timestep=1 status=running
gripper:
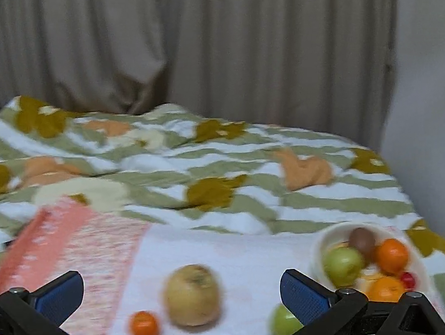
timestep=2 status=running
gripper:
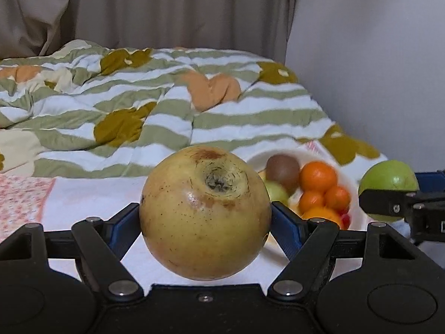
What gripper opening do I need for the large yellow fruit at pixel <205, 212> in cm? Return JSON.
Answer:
{"answer_cm": 6.3}
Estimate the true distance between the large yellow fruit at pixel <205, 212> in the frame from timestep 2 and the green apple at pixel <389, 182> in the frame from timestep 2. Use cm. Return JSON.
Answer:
{"answer_cm": 15.0}
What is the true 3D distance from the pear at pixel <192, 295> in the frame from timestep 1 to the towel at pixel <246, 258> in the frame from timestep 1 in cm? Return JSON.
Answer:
{"answer_cm": 14.3}
